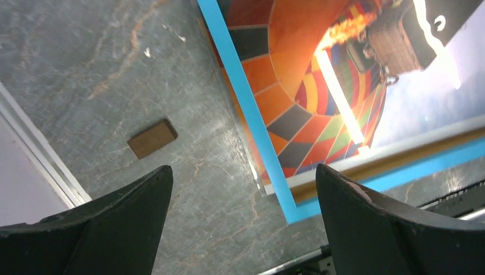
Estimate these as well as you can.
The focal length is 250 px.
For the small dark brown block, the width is 29mm.
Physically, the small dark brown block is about 63mm in length.
